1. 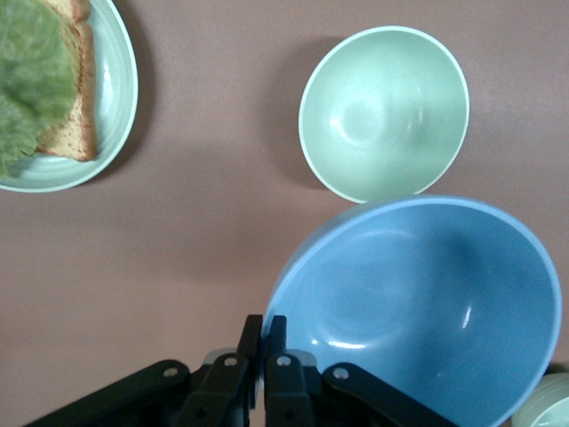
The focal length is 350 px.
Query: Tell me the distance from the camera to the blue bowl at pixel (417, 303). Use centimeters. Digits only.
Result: 19.2
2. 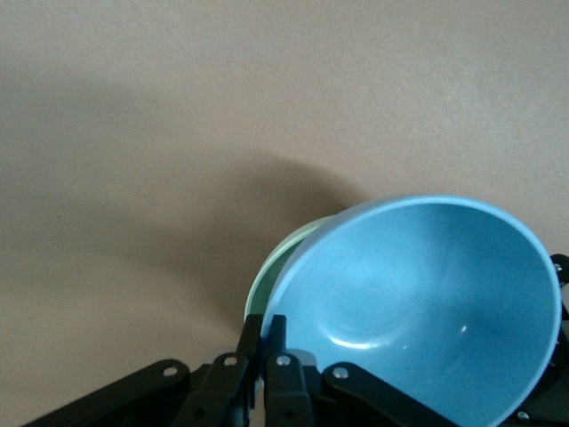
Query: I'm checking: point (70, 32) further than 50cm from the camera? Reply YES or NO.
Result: NO.
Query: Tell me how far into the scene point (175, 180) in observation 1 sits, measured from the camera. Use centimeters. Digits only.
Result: 32.9
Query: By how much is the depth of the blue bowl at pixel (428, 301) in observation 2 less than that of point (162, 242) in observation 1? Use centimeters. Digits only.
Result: 15.3
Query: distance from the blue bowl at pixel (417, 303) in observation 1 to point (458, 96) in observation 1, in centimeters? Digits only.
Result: 17.4
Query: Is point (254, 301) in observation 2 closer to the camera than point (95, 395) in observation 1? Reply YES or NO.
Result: NO.
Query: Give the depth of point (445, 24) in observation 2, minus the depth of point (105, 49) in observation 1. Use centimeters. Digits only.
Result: -7.6
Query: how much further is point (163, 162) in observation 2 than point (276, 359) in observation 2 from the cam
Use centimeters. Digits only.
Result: 10.5
